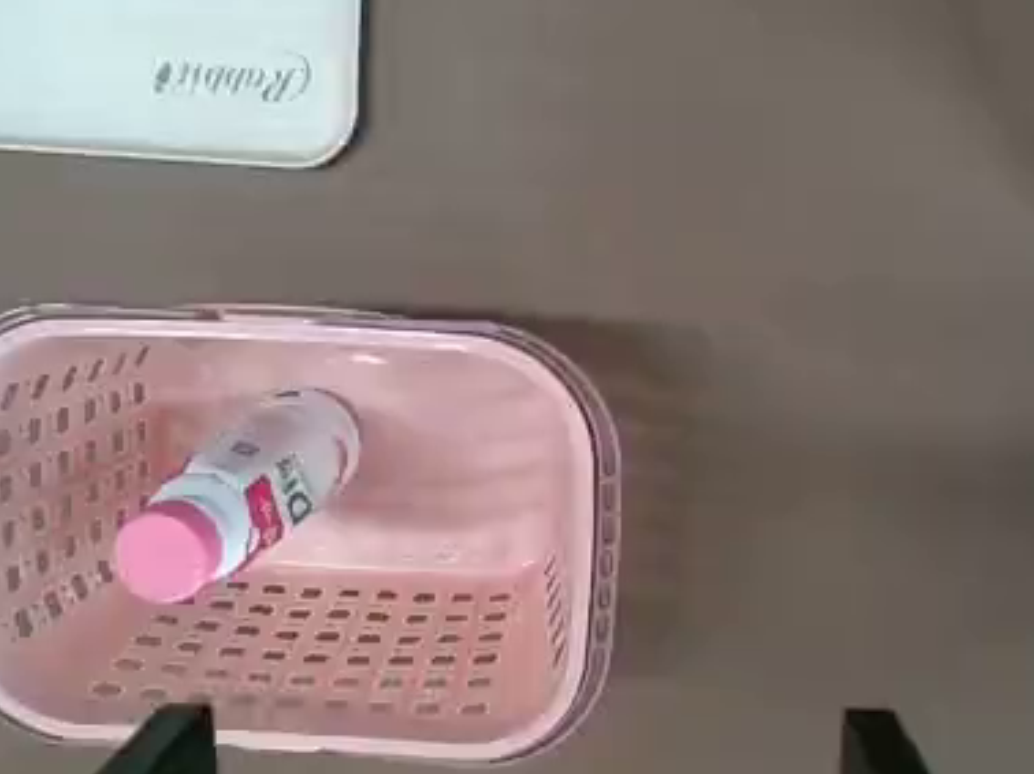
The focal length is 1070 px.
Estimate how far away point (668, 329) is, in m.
0.61
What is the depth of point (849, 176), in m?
0.59
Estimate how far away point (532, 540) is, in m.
0.63
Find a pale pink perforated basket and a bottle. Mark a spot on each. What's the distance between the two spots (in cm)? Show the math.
Pale pink perforated basket: at (433, 616), depth ≈ 59.2 cm
Bottle: at (288, 458), depth ≈ 50.8 cm
Offset across the image ≈ 11.0 cm
Depth offset = 59.2 − 50.8 = 8.4 cm
Distance = √(offset across the image² + depth offset²) = √(11.0² + 8.4²) = 13.8 cm
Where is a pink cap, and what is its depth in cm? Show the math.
Position in the image: (165, 548)
Edges: (124, 582), (213, 523)
Span in the image = √((213 − 124)² + (582 − 523)²) = 107 px
True span ≈ 4.1 cm
Distance = focal length × true span ÷ span in the image = 1070 × 4.1 ÷ 107 = 41.0 cm
